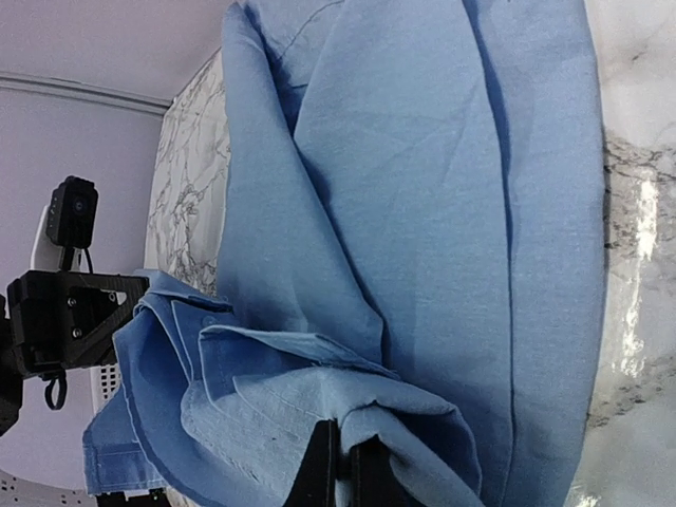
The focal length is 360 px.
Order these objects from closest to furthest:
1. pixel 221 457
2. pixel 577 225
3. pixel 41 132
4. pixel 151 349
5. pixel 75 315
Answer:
1. pixel 577 225
2. pixel 221 457
3. pixel 151 349
4. pixel 75 315
5. pixel 41 132

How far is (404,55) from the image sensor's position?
5.42 inches

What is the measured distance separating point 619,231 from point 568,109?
4.4cm

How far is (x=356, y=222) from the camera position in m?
0.163

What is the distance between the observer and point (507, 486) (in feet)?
0.320

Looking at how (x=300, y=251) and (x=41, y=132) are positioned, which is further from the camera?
(x=41, y=132)

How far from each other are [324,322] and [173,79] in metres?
0.592

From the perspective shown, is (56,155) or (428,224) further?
(56,155)

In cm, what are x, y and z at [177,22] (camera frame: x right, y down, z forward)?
(-19.8, -29.8, 38.4)

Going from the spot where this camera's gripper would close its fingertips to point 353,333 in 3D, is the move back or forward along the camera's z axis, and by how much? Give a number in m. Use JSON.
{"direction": "forward", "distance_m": 0.058}

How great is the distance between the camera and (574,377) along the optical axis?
8.8cm

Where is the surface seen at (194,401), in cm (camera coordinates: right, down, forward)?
(-6.0, 6.8, 14.5)

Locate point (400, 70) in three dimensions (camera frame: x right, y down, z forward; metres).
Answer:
(0.030, -0.076, 0.139)

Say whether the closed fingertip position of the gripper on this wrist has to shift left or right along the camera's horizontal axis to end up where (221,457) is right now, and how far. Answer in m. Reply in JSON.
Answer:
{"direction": "left", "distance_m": 0.049}

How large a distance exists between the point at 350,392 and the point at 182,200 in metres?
0.407

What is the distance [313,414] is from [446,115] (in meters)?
0.117

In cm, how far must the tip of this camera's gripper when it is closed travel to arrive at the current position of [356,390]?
1.5

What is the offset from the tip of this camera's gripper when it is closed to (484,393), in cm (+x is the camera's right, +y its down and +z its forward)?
(5.2, -0.3, 1.8)

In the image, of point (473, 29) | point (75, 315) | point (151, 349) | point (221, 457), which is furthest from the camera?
point (75, 315)

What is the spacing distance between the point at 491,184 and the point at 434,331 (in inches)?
2.24

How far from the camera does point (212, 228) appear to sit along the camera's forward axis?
33.5 cm

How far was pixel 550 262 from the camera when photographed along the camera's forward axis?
9.8 cm

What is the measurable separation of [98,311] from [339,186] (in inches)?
7.32

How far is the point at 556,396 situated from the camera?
0.092 metres

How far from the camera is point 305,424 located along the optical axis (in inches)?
4.26

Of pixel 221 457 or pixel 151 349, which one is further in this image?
pixel 151 349

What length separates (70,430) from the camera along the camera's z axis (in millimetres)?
554
